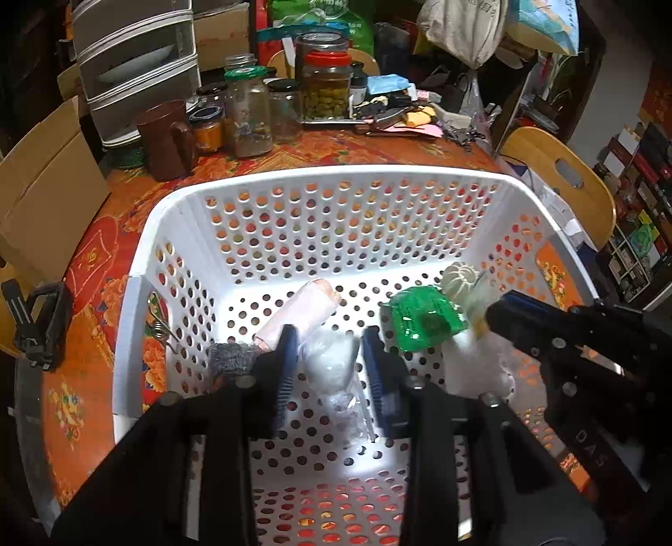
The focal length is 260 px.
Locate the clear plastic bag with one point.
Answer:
(332,365)

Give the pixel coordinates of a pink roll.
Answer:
(301, 315)

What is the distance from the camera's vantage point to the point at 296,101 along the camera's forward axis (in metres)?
0.363

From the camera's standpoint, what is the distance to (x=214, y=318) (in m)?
0.209

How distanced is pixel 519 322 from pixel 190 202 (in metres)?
0.208

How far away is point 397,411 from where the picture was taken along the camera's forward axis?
0.070m

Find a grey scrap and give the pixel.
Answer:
(230,357)

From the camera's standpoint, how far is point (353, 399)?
184mm

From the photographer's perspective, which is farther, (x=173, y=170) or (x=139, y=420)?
(x=173, y=170)

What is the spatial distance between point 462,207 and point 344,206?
0.362 feet

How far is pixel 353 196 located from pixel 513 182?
0.153 metres

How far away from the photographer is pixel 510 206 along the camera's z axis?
0.195 m

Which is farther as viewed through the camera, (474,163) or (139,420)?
(474,163)

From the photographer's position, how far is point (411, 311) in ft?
0.684

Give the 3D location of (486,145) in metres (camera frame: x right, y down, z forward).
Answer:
(0.385, -0.295, 0.499)

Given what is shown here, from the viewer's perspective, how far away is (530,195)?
17.4 cm

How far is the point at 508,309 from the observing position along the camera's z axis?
113 mm

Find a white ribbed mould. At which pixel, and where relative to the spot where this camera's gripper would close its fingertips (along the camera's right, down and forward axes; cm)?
(460, 277), offset (12.4, -2.4, 9.1)

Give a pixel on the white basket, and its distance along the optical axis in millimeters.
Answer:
[294,180], 162 millimeters

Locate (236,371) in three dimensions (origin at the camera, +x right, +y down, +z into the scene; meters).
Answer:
(-0.065, 0.073, 0.160)

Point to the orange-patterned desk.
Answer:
(95, 234)

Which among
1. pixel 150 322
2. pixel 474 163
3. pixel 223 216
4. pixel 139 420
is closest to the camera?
pixel 139 420

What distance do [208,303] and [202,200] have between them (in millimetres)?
88
